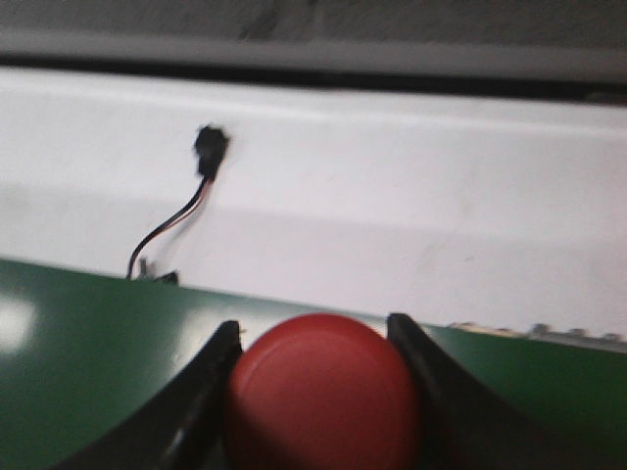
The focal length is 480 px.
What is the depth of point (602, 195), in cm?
29.4
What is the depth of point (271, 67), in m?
0.375
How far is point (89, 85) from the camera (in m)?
0.429
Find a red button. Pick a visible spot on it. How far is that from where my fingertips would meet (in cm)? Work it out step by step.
Where the fingertips would meet: at (322, 356), depth ≈ 11.7 cm
Red button: at (323, 397), depth ≈ 8.4 cm
Forward = object depth − fingertip depth = 8.4 − 11.7 = -3.3 cm
Right of the fingertips ≈ -0.1 cm
Down from the fingertips ≈ -0.2 cm
Straight-line distance = √(forward² + right² + down²) = √((-3.3)² + (-0.1)² + (-0.2)²) = 3.3 cm
